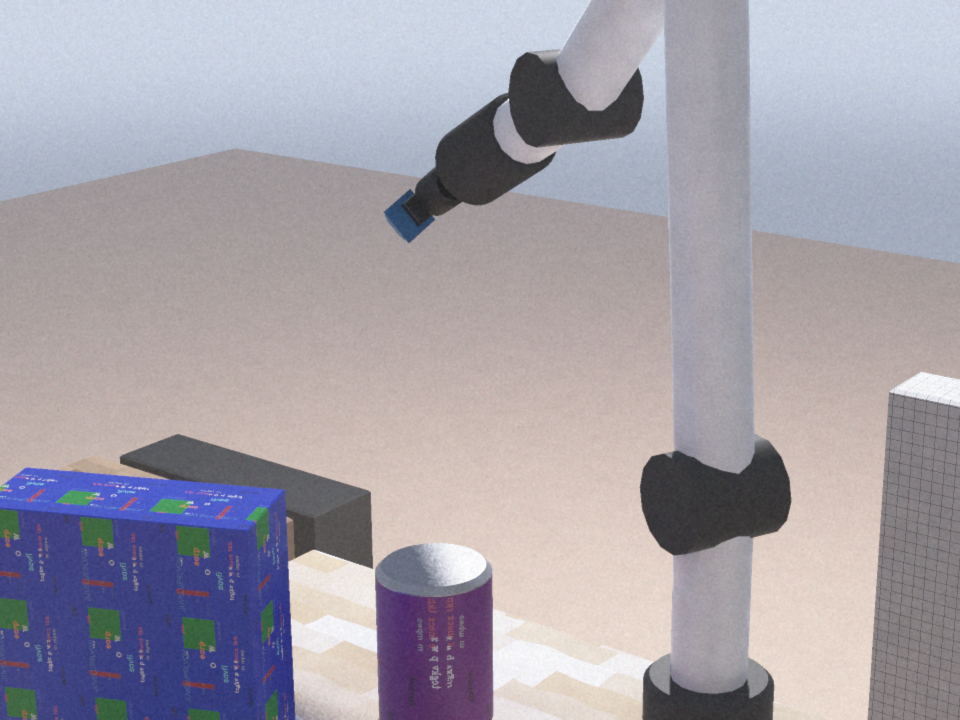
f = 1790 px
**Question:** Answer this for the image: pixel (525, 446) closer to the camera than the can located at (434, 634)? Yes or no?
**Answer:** No

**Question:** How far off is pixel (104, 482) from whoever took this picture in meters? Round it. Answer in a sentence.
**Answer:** Pixel (104, 482) appears at a camera distance of 1.01 metres.

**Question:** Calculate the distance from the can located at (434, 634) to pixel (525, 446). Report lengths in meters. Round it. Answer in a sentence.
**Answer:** The straight-line distance between the can located at (434, 634) and pixel (525, 446) is 2.87 metres.

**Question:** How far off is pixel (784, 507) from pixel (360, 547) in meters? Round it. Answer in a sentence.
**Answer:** Measured point to point, pixel (360, 547) and pixel (784, 507) are 2.17 metres apart.

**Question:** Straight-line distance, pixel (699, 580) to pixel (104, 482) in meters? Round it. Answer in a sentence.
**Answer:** The direct distance between pixel (699, 580) and pixel (104, 482) works out to 0.36 metres.

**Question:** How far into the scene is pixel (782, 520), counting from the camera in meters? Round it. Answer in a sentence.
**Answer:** Looking through the camera, pixel (782, 520) is about 1.10 metres away.

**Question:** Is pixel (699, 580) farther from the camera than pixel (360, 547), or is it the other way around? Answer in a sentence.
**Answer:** Looking at pixel (699, 580) and pixel (360, 547), the one further back is pixel (360, 547).

